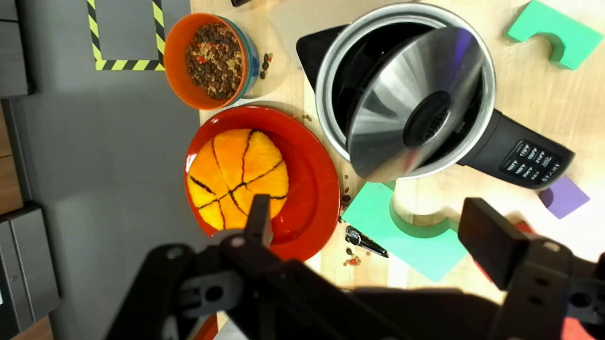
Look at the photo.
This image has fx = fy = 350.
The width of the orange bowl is 125 mm.
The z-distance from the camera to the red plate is 506 mm.
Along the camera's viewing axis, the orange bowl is 476 mm out.
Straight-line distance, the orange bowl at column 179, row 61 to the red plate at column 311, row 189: 256 mm.
